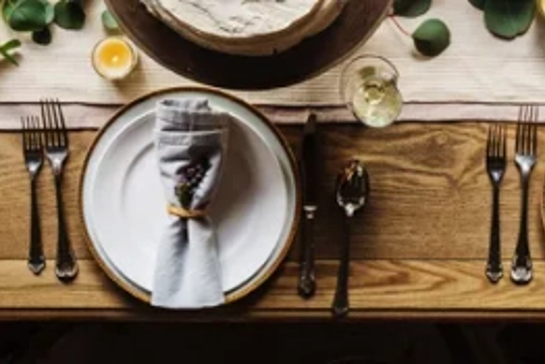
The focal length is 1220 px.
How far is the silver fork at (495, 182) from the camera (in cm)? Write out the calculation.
Opposite edges: (495, 123), (495, 282)
Real size ~ 18.6 cm
Apparent size = 282 - 123 = 159 px
Distance from the camera = focal length * real size / apparent size = 1220 * 18.6 / 159 = 142.7 cm
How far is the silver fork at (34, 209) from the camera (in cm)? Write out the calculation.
Opposite edges: (31, 115), (39, 274)
Real size ~ 18.9 cm
Apparent size = sqrt((39 - 31)**2 + (274 - 115)**2) = 159 px
Distance from the camera = focal length * real size / apparent size = 1220 * 18.9 / 159 = 145.0 cm
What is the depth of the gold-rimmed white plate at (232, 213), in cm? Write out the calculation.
Opposite edges: (79, 194), (299, 194)
Real size ~ 25.9 cm
Apparent size = 299 - 79 = 220 px
Distance from the camera = focal length * real size / apparent size = 1220 * 25.9 / 220 = 143.6 cm
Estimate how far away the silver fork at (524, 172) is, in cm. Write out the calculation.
Opposite edges: (527, 105), (521, 284)
Real size ~ 20.9 cm
Apparent size = sqrt((527 - 521)**2 + (284 - 105)**2) = 179 px
Distance from the camera = focal length * real size / apparent size = 1220 * 20.9 / 179 = 142.4 cm
